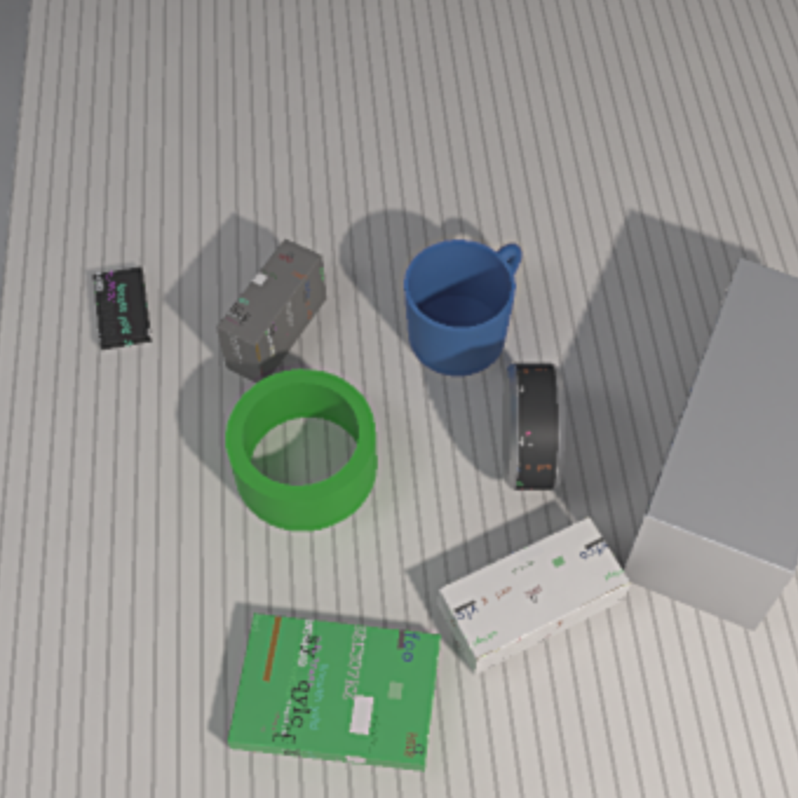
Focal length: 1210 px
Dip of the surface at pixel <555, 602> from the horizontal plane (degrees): 1
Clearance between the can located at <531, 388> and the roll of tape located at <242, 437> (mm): 86
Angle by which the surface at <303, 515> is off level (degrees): 90
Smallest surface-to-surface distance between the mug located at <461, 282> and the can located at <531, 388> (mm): 29
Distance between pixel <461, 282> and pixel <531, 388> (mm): 151
